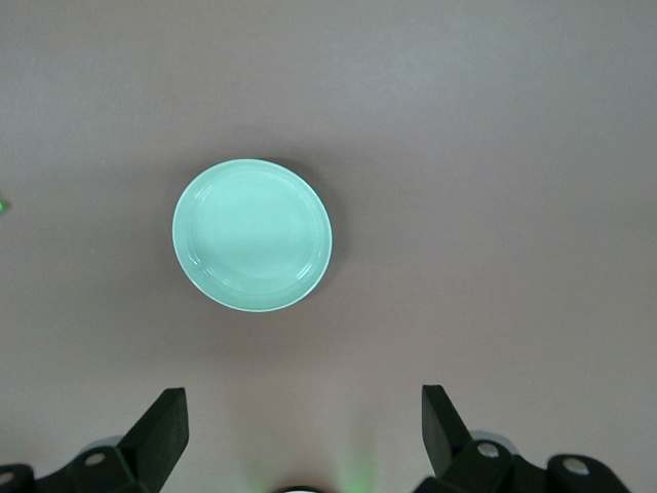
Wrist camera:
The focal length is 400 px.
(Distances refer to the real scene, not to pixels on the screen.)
- What is the distance between point (250, 377) and point (630, 437), measured point to point?
- About 59.2 cm, straight-line.
- What's the camera depth reading for point (630, 437)?
- The camera is 61.1 cm from point (630, 437).
- Say the depth of point (260, 44).
- 44.3 cm, roughly.
- I wonder if point (392, 364) is further away from the camera than point (458, 155). Yes or no?
- yes
- Tell me how far into the scene point (30, 236) sits, measured from the camera.
- 52.3 cm from the camera.
